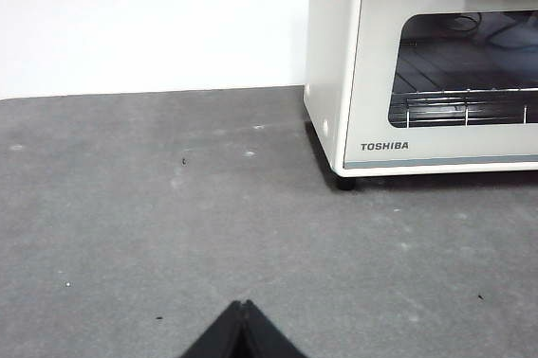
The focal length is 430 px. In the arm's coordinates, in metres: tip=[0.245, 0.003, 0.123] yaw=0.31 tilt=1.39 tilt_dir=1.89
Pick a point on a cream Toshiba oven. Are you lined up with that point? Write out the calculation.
Cream Toshiba oven: pixel (435, 104)
Spot straight below the gripper: below the image
Gap right in the image ≈ 0.161 m
Gap up in the image ≈ 0.273 m
Image right, in the arm's axes = (cos(yaw), sin(yaw)) = (cos(0.31), sin(0.31)) = (0.952, 0.305)
Image up, in the arm's axes = (-sin(yaw), cos(yaw)) = (-0.305, 0.952)
Move = gap right × image right + gap up × image up = 0.161 × (0.952, 0.305) + 0.273 × (-0.305, 0.952) = (0.070, 0.309) m
Target = tip + move = (0.245, 0.003) + (0.070, 0.309) = (0.315, 0.312) m
Distance to move = √(0.070² + 0.309²) = 0.317 m
Lined up (within 0.02 m)? 0.317 ≥ 0.02, so no
